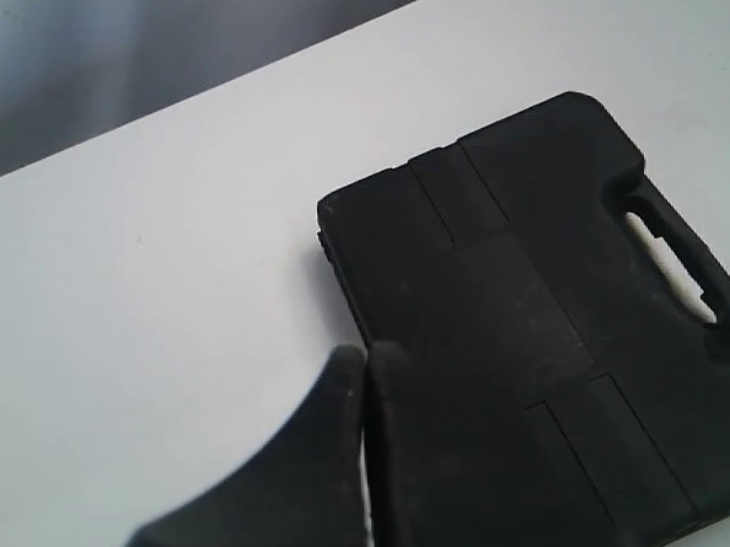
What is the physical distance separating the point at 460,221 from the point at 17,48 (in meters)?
0.529

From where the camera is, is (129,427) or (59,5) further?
(59,5)

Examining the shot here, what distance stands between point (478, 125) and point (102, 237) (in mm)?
326

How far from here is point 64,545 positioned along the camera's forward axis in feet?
1.332

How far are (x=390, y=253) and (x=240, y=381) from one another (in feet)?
0.477

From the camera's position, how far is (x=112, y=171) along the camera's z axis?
1.779 feet

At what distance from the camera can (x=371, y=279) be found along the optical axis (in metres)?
0.376

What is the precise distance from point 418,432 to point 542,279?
0.969ft

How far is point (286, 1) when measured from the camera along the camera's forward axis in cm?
73.6

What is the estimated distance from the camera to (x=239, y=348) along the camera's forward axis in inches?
17.38

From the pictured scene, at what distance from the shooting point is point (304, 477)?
0.070 metres

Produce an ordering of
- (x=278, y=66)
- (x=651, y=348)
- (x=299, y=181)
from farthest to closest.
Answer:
1. (x=278, y=66)
2. (x=299, y=181)
3. (x=651, y=348)

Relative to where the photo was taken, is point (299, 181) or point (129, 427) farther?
point (299, 181)

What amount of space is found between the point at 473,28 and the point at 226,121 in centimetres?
23.6

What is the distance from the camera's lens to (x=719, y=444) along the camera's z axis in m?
0.313

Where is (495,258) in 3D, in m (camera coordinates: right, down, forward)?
(0.080, -0.009, 0.370)

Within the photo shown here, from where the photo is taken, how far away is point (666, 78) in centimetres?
47.3

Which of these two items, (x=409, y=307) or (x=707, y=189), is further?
(x=707, y=189)

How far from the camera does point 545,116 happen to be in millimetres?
422

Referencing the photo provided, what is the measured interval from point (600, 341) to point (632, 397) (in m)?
0.033

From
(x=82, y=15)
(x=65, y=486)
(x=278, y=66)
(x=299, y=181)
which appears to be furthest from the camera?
(x=82, y=15)

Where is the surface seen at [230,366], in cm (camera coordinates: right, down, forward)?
(-9.7, 6.7, 43.7)

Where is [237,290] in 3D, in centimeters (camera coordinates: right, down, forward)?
(-9.7, 1.3, 46.2)
